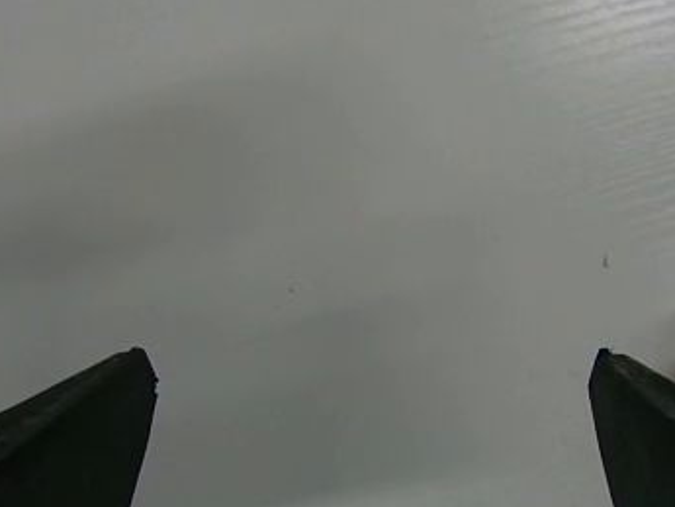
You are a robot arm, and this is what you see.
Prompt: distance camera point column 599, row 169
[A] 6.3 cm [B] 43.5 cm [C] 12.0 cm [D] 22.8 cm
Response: D

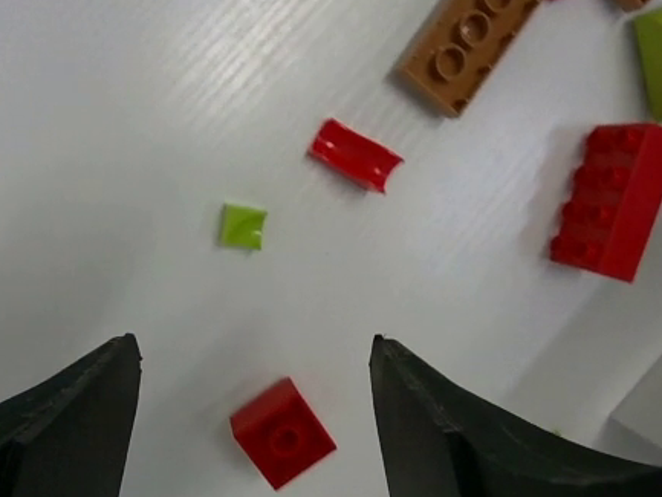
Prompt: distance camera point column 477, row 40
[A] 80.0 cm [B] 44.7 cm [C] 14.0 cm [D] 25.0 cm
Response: D

